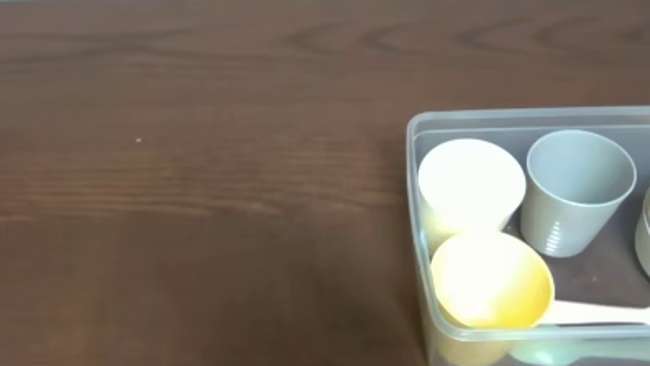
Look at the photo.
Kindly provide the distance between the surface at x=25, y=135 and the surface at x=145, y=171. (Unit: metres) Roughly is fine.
0.14 m
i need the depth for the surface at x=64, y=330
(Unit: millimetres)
408 mm
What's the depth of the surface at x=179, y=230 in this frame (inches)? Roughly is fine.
18 in
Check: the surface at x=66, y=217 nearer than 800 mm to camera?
yes
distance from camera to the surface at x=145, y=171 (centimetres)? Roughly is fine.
51 cm
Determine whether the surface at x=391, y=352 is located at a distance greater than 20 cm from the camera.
yes
